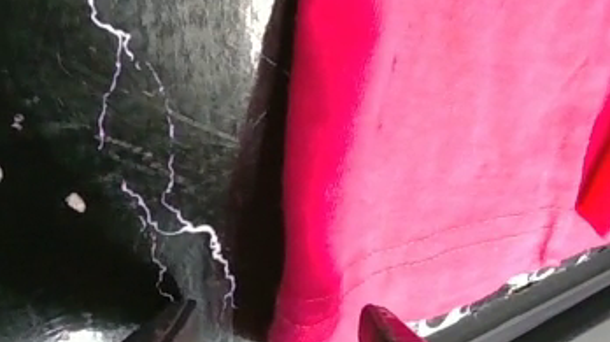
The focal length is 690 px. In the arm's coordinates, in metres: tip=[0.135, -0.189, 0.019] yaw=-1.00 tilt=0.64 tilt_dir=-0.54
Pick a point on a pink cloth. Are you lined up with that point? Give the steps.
Pink cloth: pixel (567, 0)
Spot straight below the gripper: (243, 288)
Offset right in the image ≈ 0.087 m
Offset up in the image ≈ 0.054 m
Image right, in the arm's axes = (cos(yaw), sin(yaw)) = (cos(-1.00), sin(-1.00)) = (0.540, -0.841)
Image up, in the arm's axes = (-sin(yaw), cos(yaw)) = (0.841, 0.540)
Move = offset right × image right + offset up × image up = 0.087 × (0.540, -0.841) + 0.054 × (0.841, 0.540) = (0.092, -0.044) m
Goal = tip + move = (0.135, -0.189) + (0.092, -0.044) = (0.227, -0.233) m
Distance to move = √(0.092² + (-0.044)²) = 0.102 m
Lined up (within 0.02 m)? 0.102 ≥ 0.02, so no
